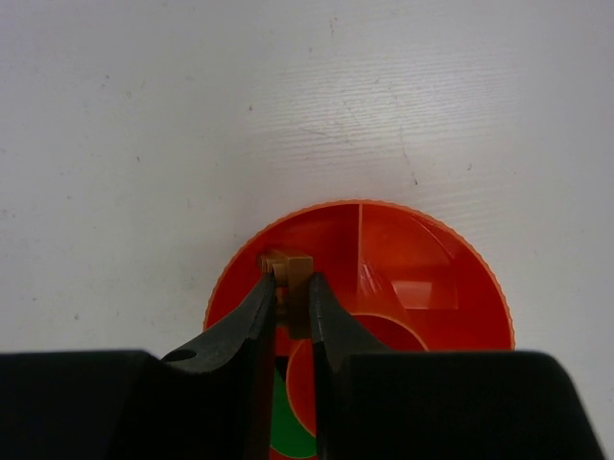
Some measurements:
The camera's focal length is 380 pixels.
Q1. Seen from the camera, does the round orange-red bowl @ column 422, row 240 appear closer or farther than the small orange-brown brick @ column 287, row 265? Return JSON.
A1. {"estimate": "farther"}

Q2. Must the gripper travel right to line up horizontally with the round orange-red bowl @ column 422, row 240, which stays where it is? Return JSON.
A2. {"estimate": true}

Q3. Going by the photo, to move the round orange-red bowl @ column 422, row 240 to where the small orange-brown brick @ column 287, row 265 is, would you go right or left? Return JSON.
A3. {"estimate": "left"}

